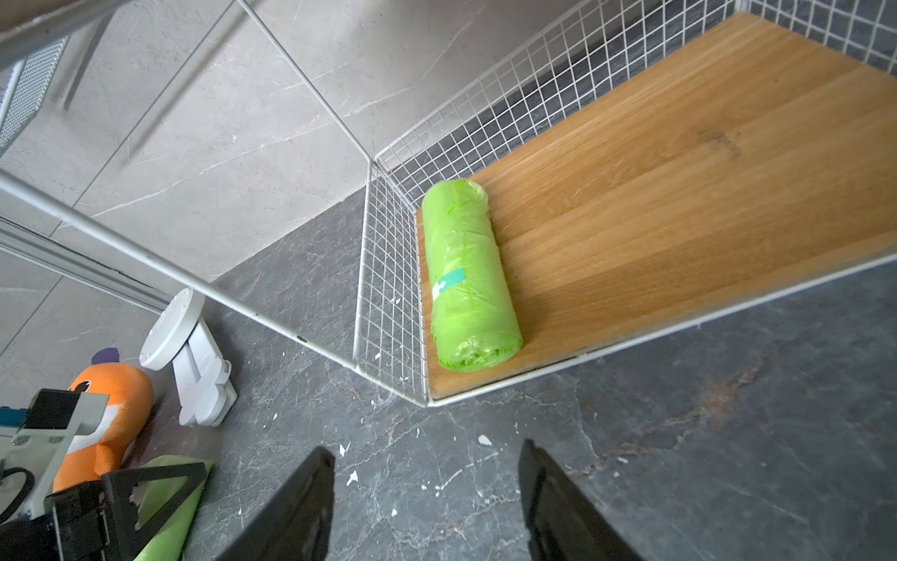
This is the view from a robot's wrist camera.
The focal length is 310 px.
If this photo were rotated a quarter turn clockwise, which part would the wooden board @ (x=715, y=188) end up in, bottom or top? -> bottom
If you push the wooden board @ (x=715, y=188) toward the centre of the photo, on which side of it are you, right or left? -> right
